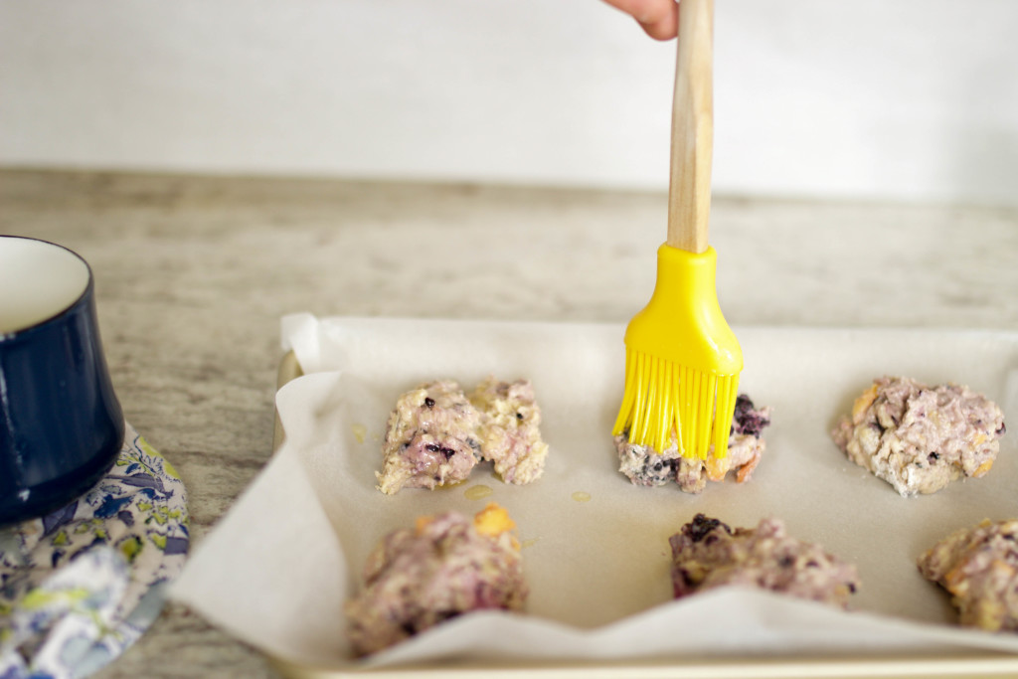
**Compare the depth of pixel (879, 444) and the unbaked scone at (757, 561). Which is farther?**
Pixel (879, 444)

**Depth reading at the brush bristle?**
About 41.2 cm

**Estimate the camera's range to pixel (641, 563).**
About 38.6 cm

**Who's farther from the camera here, pixel (266, 362) or pixel (448, 450)?**
Pixel (266, 362)

**Compute the norm of the vector from the unbaked scone at (757, 561) to the brush bristle at (676, 407).**
About 7.4 cm

**Based on this photo, what's the distance between pixel (879, 444) and pixel (266, 362)?**
About 25.0 cm

